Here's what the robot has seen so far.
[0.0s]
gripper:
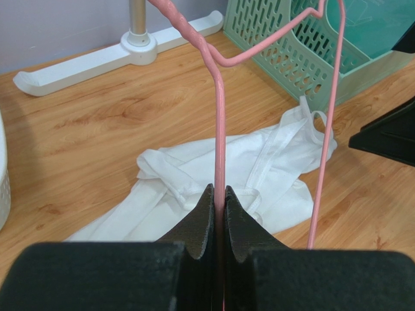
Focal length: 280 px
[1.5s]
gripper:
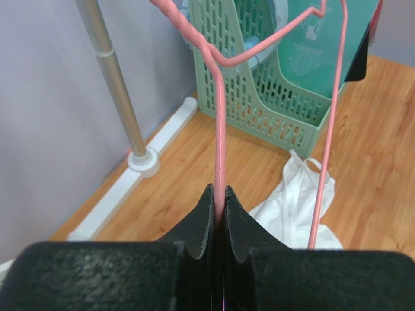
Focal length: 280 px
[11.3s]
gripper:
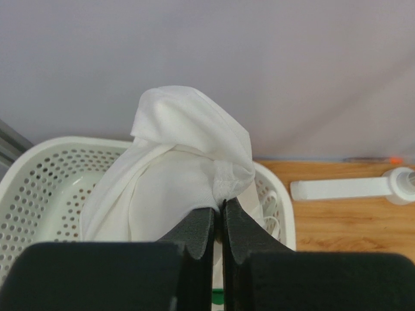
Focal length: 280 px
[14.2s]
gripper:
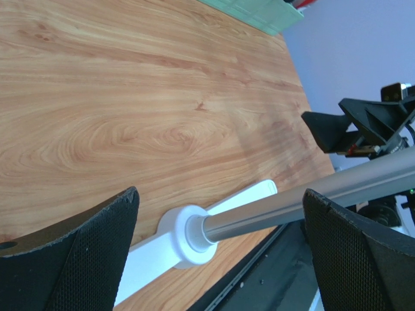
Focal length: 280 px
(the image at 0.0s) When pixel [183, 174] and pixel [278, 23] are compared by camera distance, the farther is pixel [278, 23].
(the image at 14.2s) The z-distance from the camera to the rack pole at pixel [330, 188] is 181 millimeters.
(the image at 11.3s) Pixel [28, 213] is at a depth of 374 millimeters.
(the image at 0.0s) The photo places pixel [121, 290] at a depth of 31 millimeters.
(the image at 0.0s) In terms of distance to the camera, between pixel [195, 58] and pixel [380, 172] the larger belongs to pixel [195, 58].
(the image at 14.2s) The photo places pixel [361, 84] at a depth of 730 millimeters.
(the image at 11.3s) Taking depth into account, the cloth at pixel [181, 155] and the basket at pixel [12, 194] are 307 millimeters apart.
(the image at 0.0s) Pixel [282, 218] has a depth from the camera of 335 millimeters.
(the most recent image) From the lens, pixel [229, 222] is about 235 millimeters away.
